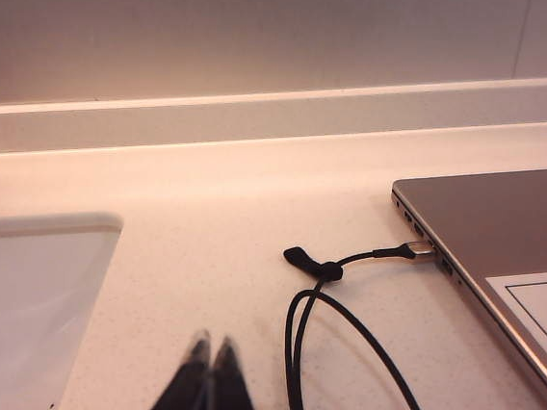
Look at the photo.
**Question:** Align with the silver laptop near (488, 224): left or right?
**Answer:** Right, that's it.

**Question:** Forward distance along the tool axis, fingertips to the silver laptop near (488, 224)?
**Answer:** Close to 188 mm.

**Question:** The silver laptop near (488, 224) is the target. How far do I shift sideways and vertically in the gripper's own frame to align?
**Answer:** Move the gripper 169 mm right and 95 mm down.

